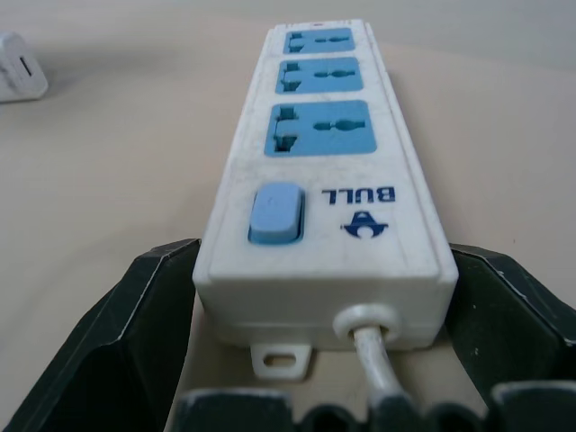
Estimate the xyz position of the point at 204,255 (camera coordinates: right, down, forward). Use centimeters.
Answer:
(-1.7, 0.9, 7.8)

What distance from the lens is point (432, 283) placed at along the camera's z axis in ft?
0.231

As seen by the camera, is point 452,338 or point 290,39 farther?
point 290,39

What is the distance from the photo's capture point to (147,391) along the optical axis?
0.208 ft

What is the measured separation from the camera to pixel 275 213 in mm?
80

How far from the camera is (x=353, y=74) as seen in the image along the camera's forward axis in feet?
0.456

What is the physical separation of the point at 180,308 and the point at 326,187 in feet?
0.148

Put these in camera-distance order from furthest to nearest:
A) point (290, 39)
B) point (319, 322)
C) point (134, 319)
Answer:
point (290, 39) > point (319, 322) > point (134, 319)

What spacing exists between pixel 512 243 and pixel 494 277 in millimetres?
54

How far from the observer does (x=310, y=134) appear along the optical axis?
0.109 meters

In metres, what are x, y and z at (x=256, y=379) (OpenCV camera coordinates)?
(-0.007, 0.041, 0.089)

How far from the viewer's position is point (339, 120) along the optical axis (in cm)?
11.3

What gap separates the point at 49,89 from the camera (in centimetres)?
23.9

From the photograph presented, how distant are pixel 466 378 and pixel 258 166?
74 mm

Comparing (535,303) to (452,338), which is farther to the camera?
(452,338)

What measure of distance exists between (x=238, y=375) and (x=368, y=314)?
38mm

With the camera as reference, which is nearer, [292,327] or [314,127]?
[292,327]

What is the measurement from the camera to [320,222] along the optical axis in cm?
8.2

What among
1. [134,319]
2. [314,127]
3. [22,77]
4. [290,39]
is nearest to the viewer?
[134,319]

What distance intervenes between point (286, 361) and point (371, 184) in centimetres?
4.9

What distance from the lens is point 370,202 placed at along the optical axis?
0.278 feet

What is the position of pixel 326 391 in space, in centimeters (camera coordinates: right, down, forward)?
(1.0, 4.2, 8.5)

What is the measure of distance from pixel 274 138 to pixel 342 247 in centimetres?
4.8
